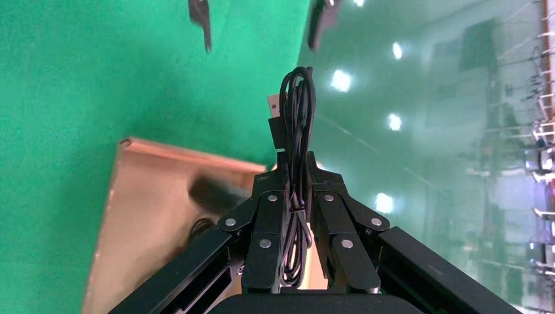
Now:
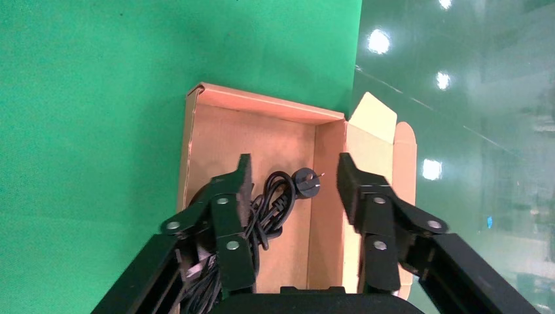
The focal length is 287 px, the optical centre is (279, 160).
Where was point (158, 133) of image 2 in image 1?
[82, 180]
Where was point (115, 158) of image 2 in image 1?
[34, 203]
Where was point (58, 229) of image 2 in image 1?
out of view
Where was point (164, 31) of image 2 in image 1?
[99, 89]
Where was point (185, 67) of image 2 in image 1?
[116, 121]
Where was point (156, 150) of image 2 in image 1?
[79, 196]
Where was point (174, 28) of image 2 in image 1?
[109, 87]
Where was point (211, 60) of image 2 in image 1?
[143, 115]
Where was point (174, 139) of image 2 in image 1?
[98, 185]
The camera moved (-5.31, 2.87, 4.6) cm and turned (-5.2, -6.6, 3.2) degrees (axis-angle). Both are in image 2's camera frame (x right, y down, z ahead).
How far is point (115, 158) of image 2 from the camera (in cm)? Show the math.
Match in image 1: (34, 203)
Lens distortion: small
Corrected for the turn = (34, 203) rotated by (5.2, 6.6, -3.2) degrees = (90, 186)
Parallax in y = 186 - 158 = 28 px
Pixels from centre = 186 - 160 = 26 px
Depth = (focal length · move down - pixels from centre · move ahead) / parallax = (287 · 2.87 - 26 · 4.6) / 28 = (823.69 - 119.6) / 28 = 704.09 / 28 = 25.1 cm
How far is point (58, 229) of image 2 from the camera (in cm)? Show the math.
Match in image 1: out of view, so can't triangulate
Depth ≈ 22.4 cm
